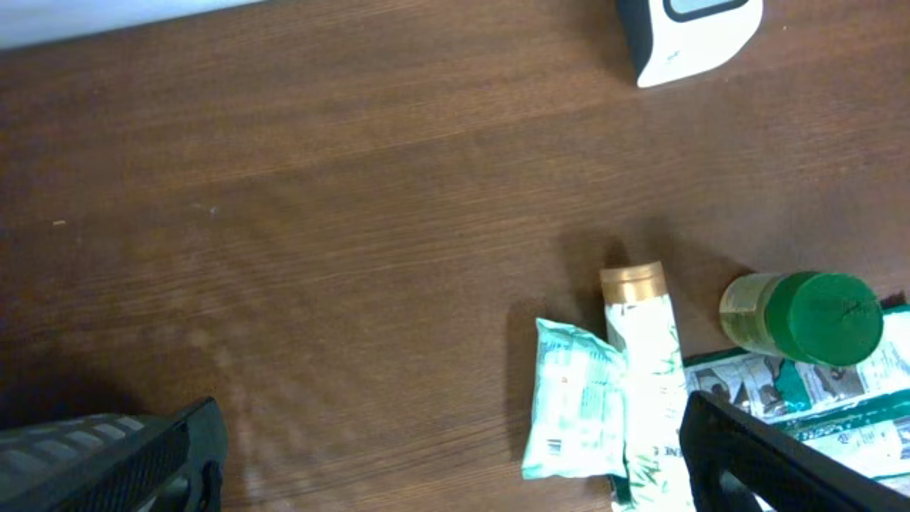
Prompt: For a viewer looking at a mirror reflection of this photo, which item sits on the left-hand side, the pale green soft pack or the jar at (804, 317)?
Response: the jar

Prompt: If you cut the photo in half but wanted to keep the jar, which half would you throw away, right or left?
Response: left

